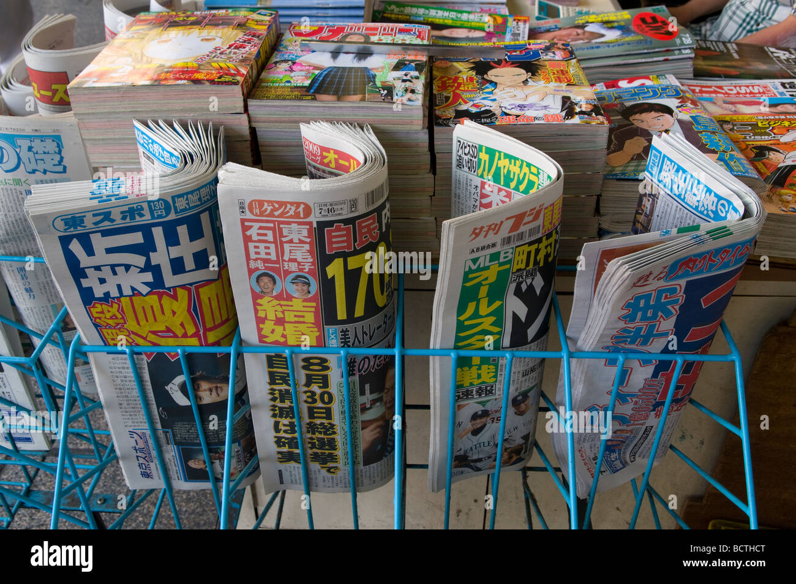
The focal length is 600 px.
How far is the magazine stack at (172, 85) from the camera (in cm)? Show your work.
Opposite edges: (67, 87), (253, 87)
True size ≈ 23.5 cm
Apparent size = 253 - 67 = 186 px
Depth = focal length * true size / apparent size = 600 * 23.5 / 186 = 75.8 cm
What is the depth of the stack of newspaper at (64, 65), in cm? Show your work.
Opposite edges: (62, 14), (62, 113)
True size ≈ 14.3 cm
Apparent size = 113 - 14 = 99 px
Depth = focal length * true size / apparent size = 600 * 14.3 / 99 = 86.7 cm
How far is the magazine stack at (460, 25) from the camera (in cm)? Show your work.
Opposite edges: (373, 18), (527, 34)
True size ≈ 29.1 cm
Apparent size = sqrt((527 - 373)^2 + (34 - 18)^2) = 155 px
Depth = focal length * true size / apparent size = 600 * 29.1 / 155 = 112.6 cm
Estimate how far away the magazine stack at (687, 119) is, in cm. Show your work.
Opposite edges: (602, 185), (764, 185)
True size ≈ 23.5 cm
Apparent size = 764 - 602 = 162 px
Depth = focal length * true size / apparent size = 600 * 23.5 / 162 = 87.0 cm
